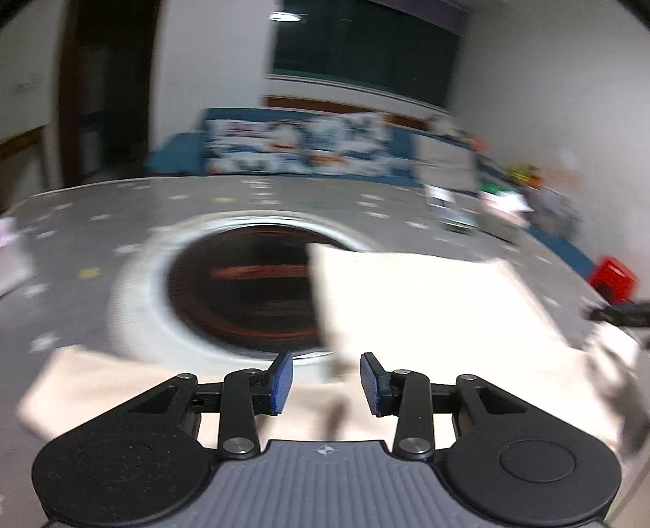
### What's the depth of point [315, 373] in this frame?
Around 223 mm

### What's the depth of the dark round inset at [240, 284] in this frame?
Around 300 mm

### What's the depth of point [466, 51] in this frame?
Around 2293 mm

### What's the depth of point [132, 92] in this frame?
Around 2216 mm

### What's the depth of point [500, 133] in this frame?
Around 2226 mm

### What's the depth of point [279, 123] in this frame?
Around 1755 mm

